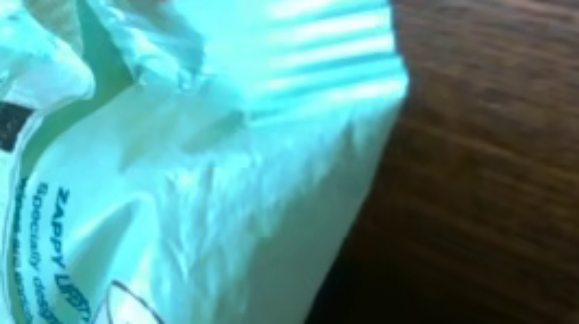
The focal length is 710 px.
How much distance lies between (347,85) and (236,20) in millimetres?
13

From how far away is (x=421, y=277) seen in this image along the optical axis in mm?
89

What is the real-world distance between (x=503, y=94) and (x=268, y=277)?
0.036m

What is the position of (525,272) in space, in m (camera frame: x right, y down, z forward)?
(0.025, 0.012, 0.083)

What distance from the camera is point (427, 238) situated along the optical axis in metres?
0.088

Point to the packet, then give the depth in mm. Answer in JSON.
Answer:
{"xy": [131, 233], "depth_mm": 61}

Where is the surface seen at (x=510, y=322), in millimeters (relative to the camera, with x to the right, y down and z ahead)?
(24, 18, 85)

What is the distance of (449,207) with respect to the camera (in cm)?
8.6

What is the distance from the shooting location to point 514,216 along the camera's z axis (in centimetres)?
8.3

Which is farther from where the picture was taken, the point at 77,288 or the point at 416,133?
the point at 416,133

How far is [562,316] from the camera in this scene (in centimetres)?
8.2

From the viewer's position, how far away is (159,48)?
73mm

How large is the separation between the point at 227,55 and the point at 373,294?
38 mm

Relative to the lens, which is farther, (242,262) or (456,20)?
(456,20)

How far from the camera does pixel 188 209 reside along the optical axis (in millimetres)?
60

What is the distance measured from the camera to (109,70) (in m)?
0.074
